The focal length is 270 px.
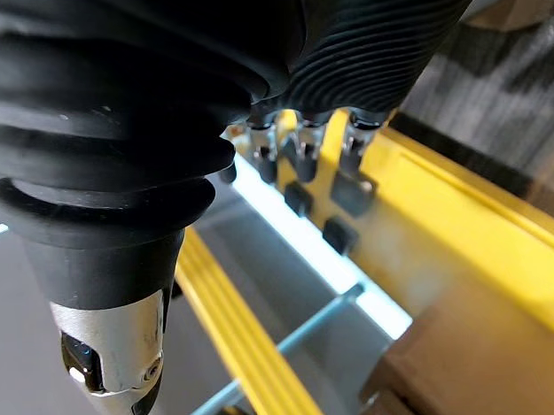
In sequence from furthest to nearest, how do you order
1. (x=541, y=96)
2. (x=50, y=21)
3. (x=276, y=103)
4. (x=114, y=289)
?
(x=541, y=96) → (x=276, y=103) → (x=114, y=289) → (x=50, y=21)

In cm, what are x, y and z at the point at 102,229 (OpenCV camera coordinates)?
(-3.4, 0.4, 5.2)

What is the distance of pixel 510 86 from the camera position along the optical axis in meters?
0.555

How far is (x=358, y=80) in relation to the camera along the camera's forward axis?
8.9 cm

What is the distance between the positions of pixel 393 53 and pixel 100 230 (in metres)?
0.088

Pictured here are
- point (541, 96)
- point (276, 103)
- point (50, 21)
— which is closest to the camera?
point (50, 21)

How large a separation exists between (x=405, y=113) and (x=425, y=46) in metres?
0.759

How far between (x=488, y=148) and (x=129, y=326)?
779mm

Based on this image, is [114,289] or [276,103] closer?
[114,289]

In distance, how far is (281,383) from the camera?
0.340 metres

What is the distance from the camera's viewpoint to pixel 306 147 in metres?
0.171

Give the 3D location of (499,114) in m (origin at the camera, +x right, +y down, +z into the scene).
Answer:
(0.471, -0.197, 0.586)

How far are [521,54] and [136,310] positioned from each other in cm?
74.5

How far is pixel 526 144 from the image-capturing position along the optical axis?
569mm

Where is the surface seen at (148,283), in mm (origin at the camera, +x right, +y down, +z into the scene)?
(-33, 20, 69)

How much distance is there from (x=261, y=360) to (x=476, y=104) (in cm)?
68.2

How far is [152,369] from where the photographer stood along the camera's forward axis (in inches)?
3.43

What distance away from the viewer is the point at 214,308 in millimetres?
381

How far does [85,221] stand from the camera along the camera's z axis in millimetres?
51

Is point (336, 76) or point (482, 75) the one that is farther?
point (482, 75)

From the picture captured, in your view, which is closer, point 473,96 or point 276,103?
point 276,103

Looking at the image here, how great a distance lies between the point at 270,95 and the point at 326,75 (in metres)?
0.023

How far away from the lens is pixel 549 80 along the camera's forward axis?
1.661 feet
